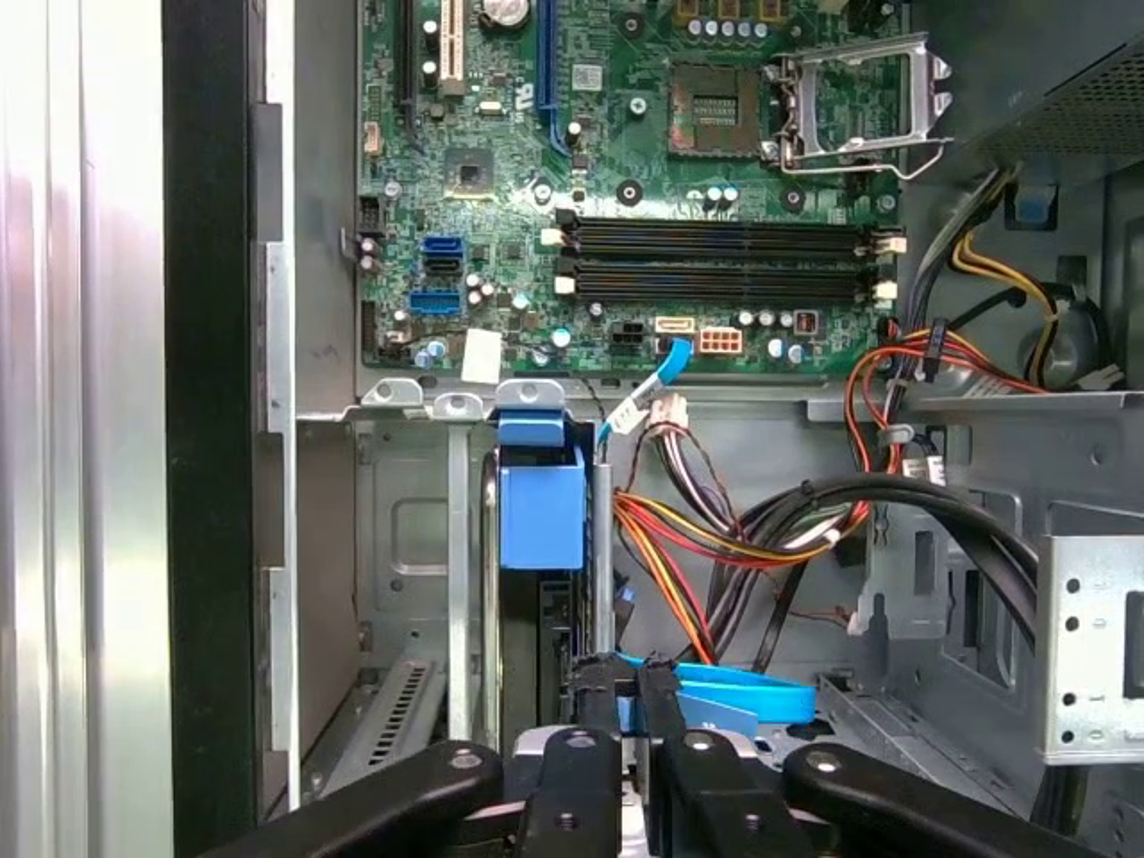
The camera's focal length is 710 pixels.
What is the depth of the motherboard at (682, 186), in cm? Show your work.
True size: about 24.5 cm
Edges: (360, 185), (898, 188)
Size in pixels = sqrt((898 - 360)^2 + (188 - 185)^2) = 538 px
Depth = focal length * true size / size in pixels = 710 * 24.5 / 538 = 32.3 cm
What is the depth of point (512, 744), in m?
0.19
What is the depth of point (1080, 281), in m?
0.34
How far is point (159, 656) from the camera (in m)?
0.33
